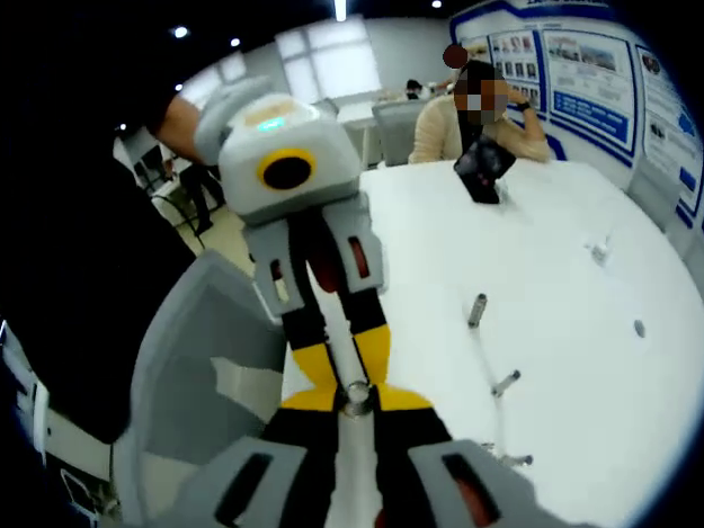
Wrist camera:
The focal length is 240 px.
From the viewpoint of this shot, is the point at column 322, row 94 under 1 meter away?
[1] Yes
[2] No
[2]
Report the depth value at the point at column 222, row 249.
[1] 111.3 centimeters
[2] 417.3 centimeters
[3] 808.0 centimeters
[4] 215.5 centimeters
[4]
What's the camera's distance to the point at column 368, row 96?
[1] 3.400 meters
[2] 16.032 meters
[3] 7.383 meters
[1]
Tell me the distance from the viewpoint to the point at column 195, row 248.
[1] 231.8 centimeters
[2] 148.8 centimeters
[1]
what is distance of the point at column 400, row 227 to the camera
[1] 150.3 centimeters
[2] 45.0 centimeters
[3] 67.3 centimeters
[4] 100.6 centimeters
[2]
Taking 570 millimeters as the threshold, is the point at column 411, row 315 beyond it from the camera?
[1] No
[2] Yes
[1]
